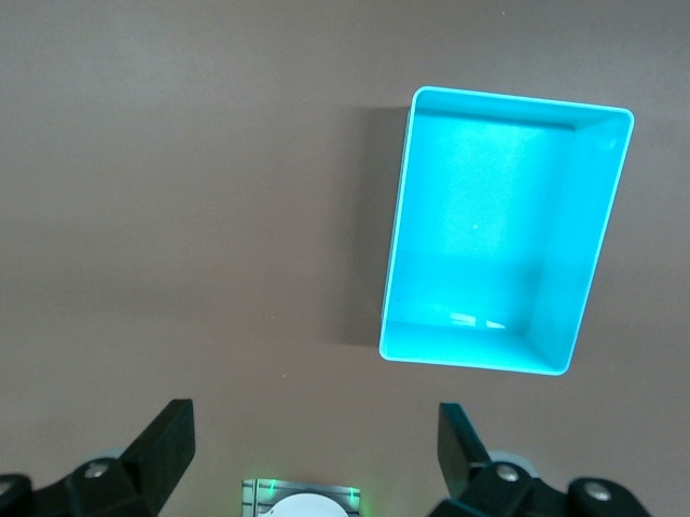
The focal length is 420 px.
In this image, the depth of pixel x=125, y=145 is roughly 54.9 cm.
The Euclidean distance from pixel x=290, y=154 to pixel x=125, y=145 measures 21.9 cm.
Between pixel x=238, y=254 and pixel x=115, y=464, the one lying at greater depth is pixel x=238, y=254.
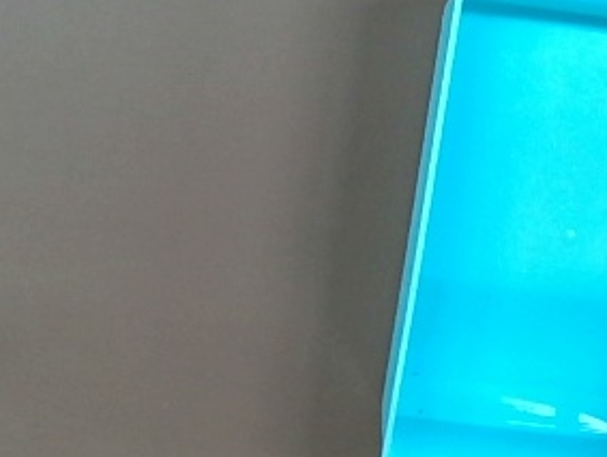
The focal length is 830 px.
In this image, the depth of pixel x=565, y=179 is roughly 57.5 cm.
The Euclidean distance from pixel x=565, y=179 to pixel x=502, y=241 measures 6.0 cm.
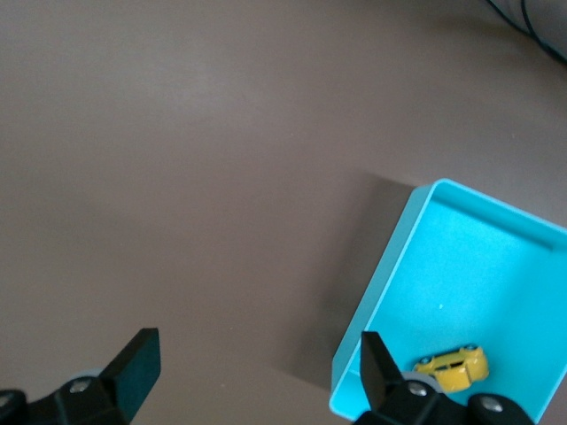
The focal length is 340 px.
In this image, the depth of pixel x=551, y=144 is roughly 48.1 cm.
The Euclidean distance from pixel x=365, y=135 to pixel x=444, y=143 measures 11.3 cm.
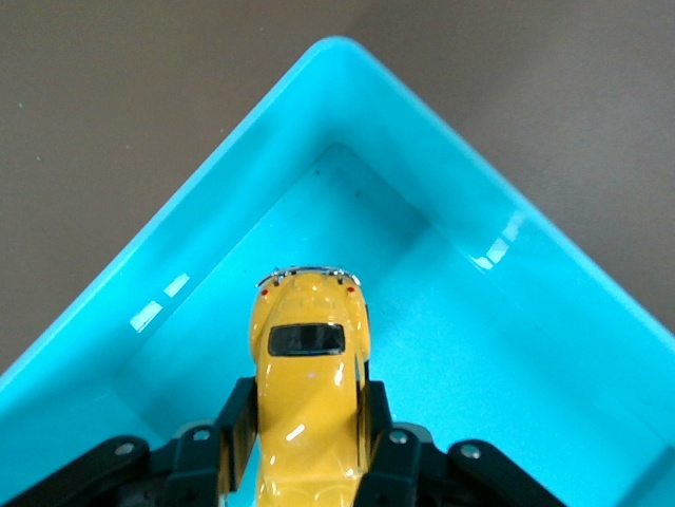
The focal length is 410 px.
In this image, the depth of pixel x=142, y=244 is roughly 16.1 cm.
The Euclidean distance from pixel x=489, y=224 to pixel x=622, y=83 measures 15.7 cm.
